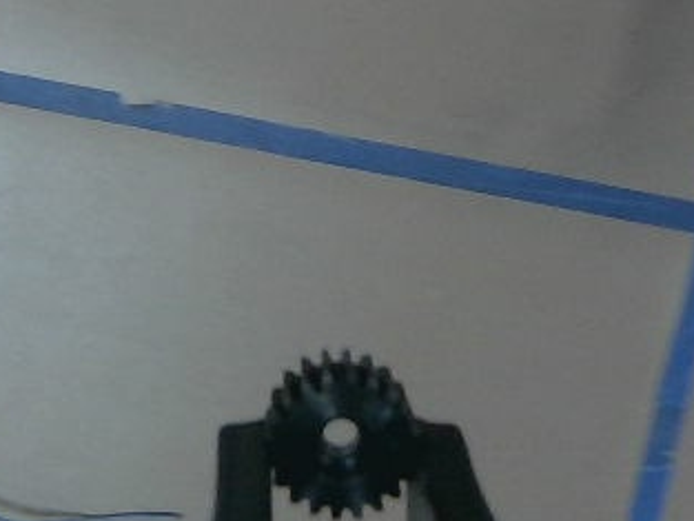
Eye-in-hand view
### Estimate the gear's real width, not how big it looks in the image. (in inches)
0.9 inches.

